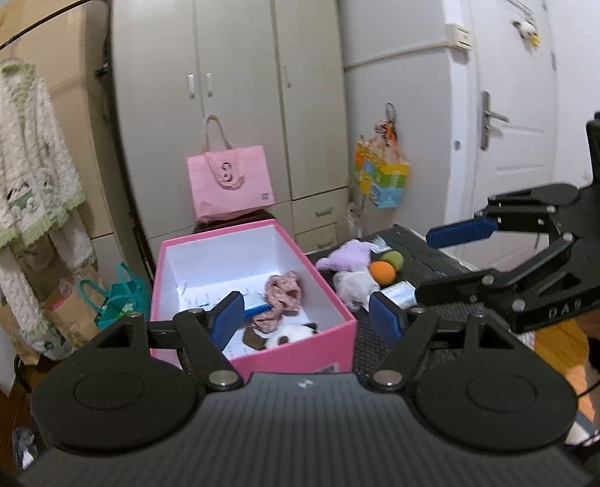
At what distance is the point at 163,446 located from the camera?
34mm

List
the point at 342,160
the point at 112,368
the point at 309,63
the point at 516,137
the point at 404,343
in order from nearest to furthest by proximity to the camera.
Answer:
1. the point at 112,368
2. the point at 404,343
3. the point at 516,137
4. the point at 309,63
5. the point at 342,160

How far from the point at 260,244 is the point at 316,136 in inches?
37.01

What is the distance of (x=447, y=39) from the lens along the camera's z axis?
25.96 inches

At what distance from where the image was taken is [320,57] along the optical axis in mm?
1150

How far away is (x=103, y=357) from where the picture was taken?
2.27 inches

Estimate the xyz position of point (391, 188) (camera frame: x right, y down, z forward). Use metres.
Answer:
(0.349, -0.169, 1.063)

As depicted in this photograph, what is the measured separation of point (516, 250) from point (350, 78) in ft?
4.199

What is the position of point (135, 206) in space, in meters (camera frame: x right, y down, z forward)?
(-0.729, -0.110, 1.057)

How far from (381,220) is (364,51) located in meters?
0.821

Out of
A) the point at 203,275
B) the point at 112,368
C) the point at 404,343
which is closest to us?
the point at 112,368

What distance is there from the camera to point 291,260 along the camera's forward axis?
0.433 metres

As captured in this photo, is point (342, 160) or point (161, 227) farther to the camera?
point (342, 160)

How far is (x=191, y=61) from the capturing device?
0.910m

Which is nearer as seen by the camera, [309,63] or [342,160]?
[309,63]

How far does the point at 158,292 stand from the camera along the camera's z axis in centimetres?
31.8

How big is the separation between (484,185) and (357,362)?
94.9cm

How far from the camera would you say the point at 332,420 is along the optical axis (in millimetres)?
45

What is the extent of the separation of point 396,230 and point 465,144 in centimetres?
50.0

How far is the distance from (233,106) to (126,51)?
0.537 meters

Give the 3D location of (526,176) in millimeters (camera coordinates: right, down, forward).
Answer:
(1080, -268, 1015)

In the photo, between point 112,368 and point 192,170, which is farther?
point 192,170

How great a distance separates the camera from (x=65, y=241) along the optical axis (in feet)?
2.907
